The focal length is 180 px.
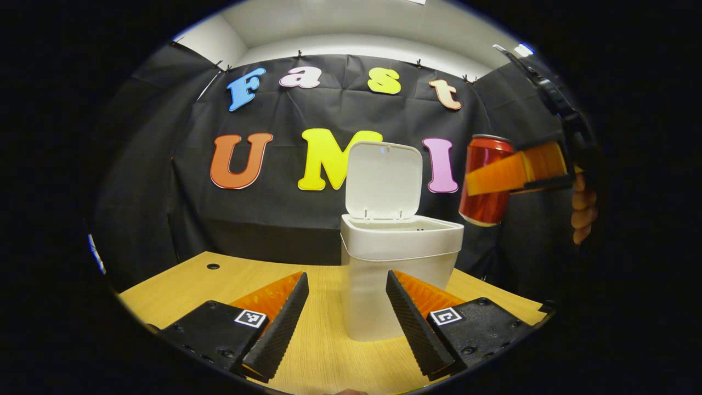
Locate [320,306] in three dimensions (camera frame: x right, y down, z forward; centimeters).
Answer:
(-6.7, 28.6, 34.2)

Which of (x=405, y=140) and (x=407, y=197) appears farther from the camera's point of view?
(x=405, y=140)

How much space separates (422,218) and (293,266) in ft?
1.538

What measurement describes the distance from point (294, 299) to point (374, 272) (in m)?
0.121

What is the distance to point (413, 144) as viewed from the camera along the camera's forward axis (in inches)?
27.78

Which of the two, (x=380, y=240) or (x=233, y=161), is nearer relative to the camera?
(x=380, y=240)

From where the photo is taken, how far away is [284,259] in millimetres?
595

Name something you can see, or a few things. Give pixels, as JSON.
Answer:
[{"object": "worktop", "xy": [323, 351]}]

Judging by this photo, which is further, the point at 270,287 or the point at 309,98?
the point at 309,98

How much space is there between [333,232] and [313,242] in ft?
0.274

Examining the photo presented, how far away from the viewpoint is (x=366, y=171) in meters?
0.365

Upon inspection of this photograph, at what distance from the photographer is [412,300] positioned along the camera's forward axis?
0.092m

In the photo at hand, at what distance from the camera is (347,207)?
37.1 cm

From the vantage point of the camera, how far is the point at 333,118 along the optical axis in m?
0.663

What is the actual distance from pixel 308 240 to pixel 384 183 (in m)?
0.383

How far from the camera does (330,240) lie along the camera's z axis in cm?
61.3

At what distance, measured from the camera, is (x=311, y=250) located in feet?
1.989

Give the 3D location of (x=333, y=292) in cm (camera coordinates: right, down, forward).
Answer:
(-4.2, 28.3, 41.4)
